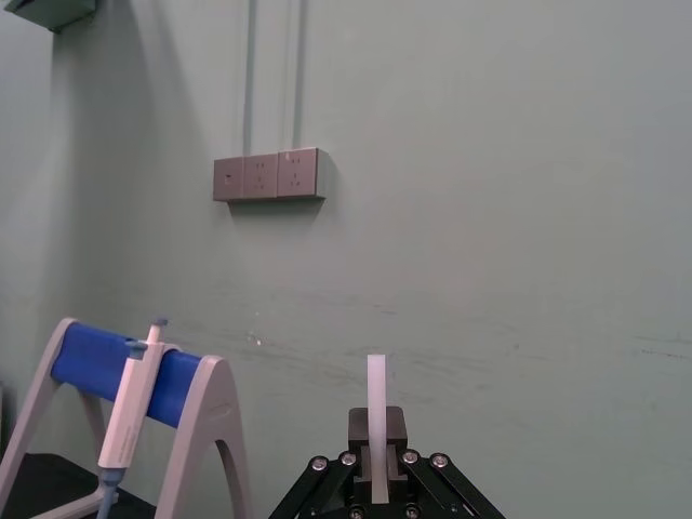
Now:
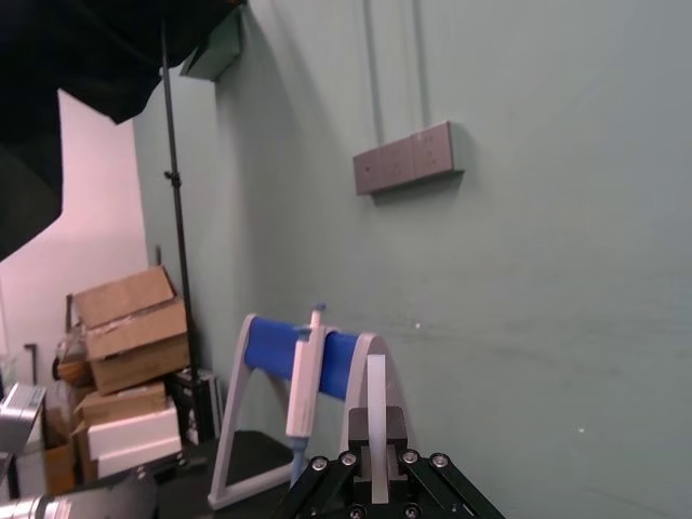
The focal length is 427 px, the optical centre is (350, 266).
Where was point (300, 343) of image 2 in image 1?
[131, 360]
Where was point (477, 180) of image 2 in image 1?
[337, 209]
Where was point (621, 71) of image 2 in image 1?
[466, 143]
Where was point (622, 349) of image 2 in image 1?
[439, 381]
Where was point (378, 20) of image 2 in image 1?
[263, 29]
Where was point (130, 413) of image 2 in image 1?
out of view
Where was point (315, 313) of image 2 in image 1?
[154, 328]
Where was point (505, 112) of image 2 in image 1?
[370, 153]
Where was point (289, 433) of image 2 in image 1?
[103, 461]
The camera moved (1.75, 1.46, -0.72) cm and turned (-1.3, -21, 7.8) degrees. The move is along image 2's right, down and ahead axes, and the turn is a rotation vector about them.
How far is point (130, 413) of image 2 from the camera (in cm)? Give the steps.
In image 1: out of view, so can't triangulate
Depth by eye ~ 163.0 cm
